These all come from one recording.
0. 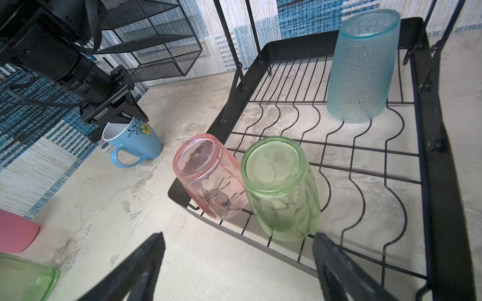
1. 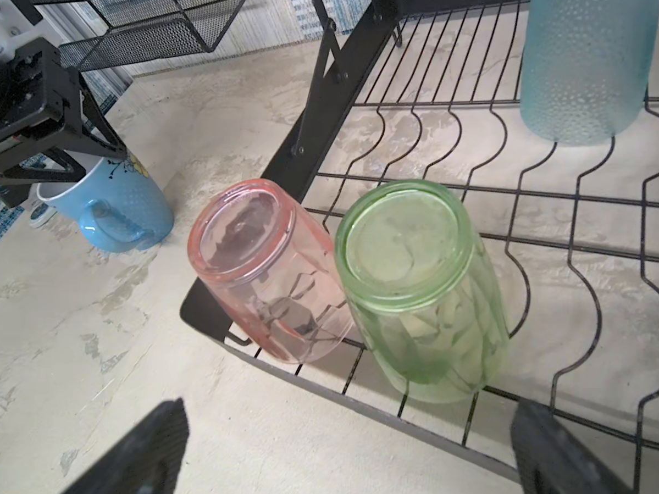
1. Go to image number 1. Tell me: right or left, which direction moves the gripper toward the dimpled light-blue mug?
left
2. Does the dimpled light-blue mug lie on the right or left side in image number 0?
left
